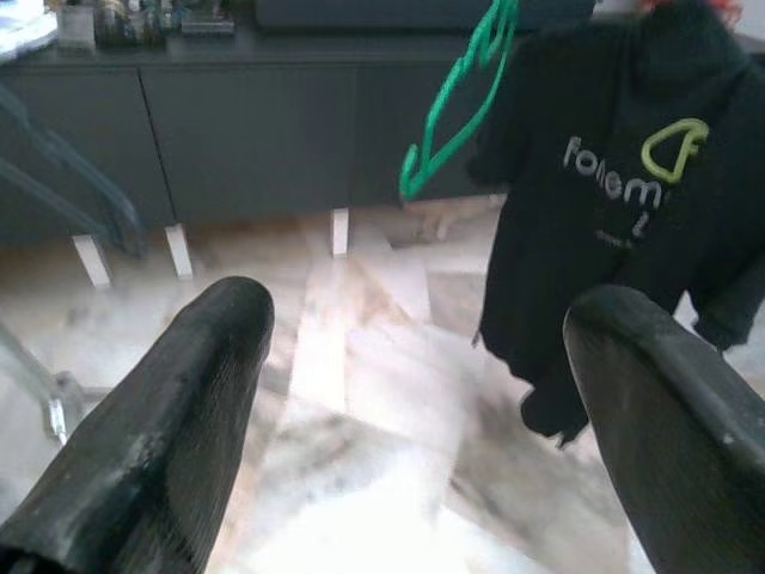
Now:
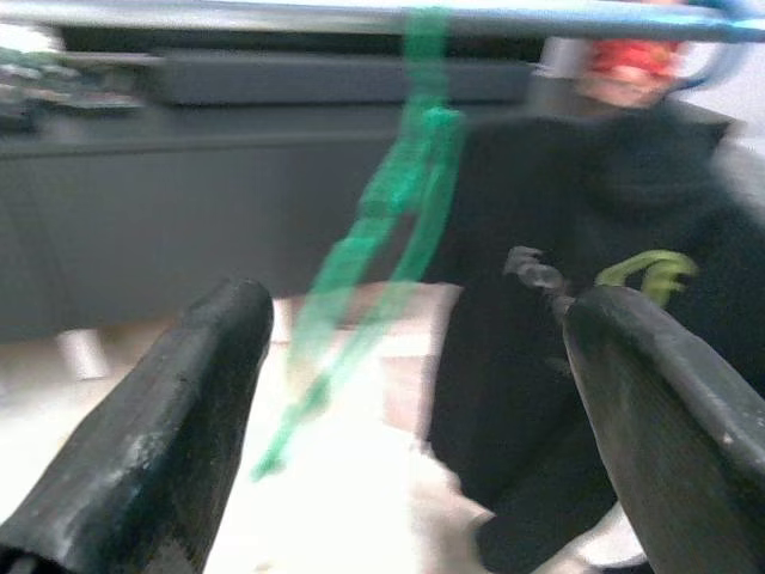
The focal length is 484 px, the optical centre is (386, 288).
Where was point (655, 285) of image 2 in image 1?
[679, 149]
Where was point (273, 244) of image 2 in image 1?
[345, 158]
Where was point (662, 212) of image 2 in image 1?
[688, 85]
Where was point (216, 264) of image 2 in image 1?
[296, 175]
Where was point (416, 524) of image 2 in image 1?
[463, 404]
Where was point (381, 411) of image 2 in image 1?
[434, 316]
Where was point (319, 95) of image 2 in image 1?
[389, 22]
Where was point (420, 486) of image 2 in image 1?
[467, 375]
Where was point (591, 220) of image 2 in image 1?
[629, 99]
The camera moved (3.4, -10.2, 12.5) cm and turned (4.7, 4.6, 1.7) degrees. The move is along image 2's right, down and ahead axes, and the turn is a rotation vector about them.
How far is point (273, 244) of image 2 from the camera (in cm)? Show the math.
In image 1: (345, 158)
Lens distortion: small
Without the rotation = (345, 158) rotated by (-4.7, -4.6, -1.7) degrees = (303, 200)
Shift in y = 200 - 244 = -44 px
Pixels from centre = 200 - 288 = -88 px
Depth = (focal length * move down - pixels from centre * move ahead) / shift = (484 * (-10.2) - (-88) * 12.5) / (-44) = (-4936.8 - (-1100)) / (-44) = -3836.8 / (-44) = 87.2 cm
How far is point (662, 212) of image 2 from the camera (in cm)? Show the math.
In image 1: (688, 85)
Lens distortion: small
Without the rotation = (688, 85) rotated by (-4.7, -4.6, -1.7) degrees = (624, 130)
Shift in y = 130 - 212 = -82 px
Pixels from centre = 130 - 288 = -158 px
Depth = (focal length * move down - pixels from centre * move ahead) / shift = (484 * (-10.2) - (-158) * 12.5) / (-82) = (-4936.8 - (-1975)) / (-82) = -2961.8 / (-82) = 36.1 cm
